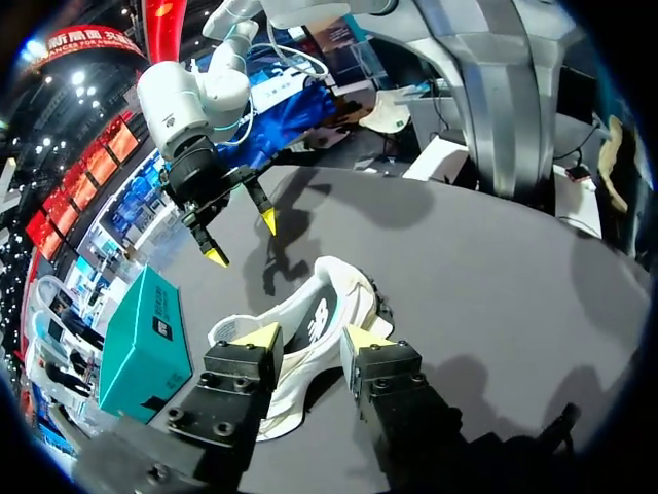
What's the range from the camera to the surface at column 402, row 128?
approximately 1.631 m
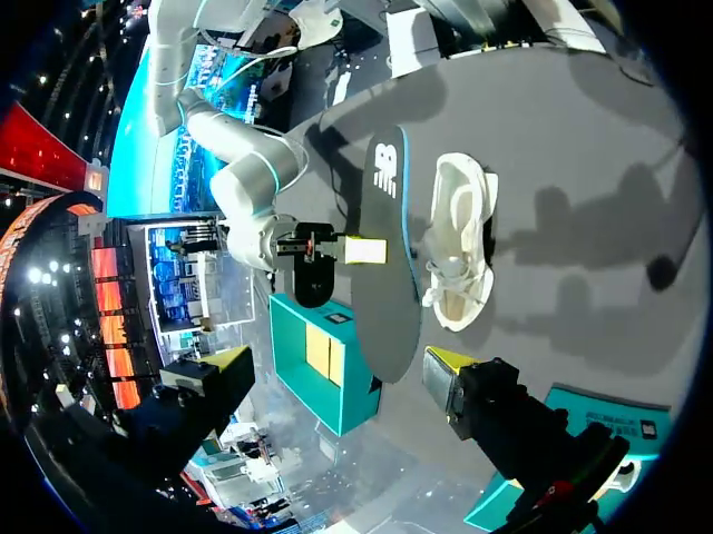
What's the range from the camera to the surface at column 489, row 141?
approximately 0.321 m
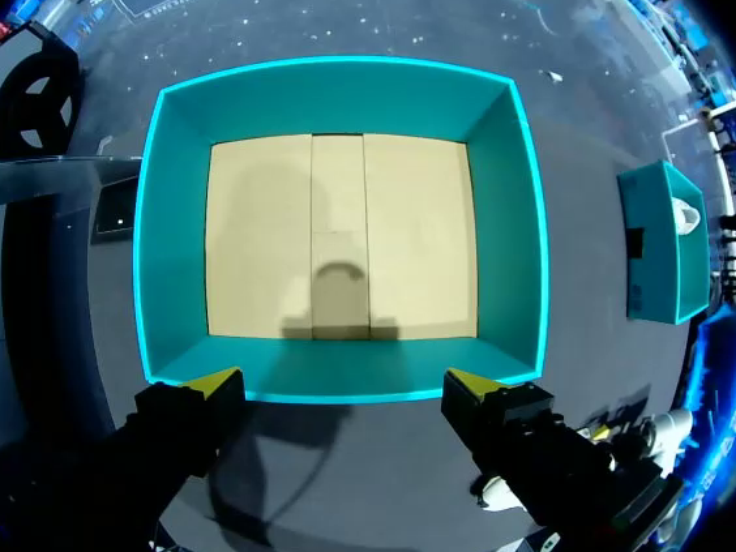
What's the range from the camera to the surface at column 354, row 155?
approximately 0.329 m
